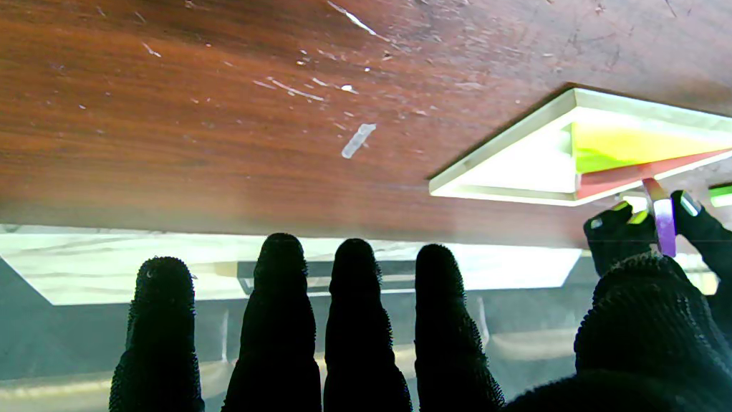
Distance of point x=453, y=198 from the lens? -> 40.6 cm
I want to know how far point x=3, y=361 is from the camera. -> 45.3 cm
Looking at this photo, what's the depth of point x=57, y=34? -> 15.2 cm
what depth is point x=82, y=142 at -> 25.2 cm
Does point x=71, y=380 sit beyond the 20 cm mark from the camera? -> yes
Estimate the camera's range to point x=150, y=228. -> 52.4 cm
